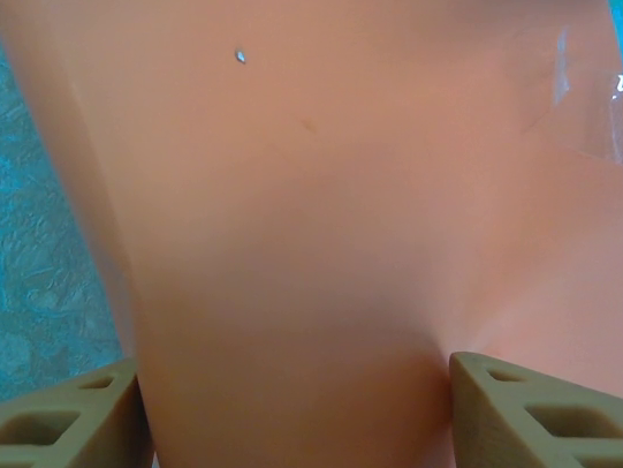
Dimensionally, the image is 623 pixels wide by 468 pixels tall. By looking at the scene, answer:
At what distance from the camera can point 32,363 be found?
0.109 metres

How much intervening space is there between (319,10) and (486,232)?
0.064m

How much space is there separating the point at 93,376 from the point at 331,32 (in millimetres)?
81

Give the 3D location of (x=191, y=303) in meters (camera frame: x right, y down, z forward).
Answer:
(-0.018, 0.010, 0.067)

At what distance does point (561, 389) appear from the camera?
77mm

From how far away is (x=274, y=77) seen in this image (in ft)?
0.260

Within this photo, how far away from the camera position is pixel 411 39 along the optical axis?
0.102 meters

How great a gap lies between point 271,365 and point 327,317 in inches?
0.51

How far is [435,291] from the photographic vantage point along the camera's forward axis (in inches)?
3.73

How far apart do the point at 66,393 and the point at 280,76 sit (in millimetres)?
67

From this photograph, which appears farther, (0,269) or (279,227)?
(0,269)

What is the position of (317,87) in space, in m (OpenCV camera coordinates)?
(0.001, -0.028, 0.084)

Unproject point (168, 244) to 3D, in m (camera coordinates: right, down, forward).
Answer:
(-0.021, 0.002, 0.065)

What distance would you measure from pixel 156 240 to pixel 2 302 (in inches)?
2.70

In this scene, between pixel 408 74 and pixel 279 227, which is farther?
pixel 408 74

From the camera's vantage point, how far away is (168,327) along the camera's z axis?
2.56 inches

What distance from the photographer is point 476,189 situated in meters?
0.110

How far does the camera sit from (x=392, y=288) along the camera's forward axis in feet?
0.287

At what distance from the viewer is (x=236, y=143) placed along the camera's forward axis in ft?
0.239

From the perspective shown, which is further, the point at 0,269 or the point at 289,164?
the point at 0,269

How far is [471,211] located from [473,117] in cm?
2.5
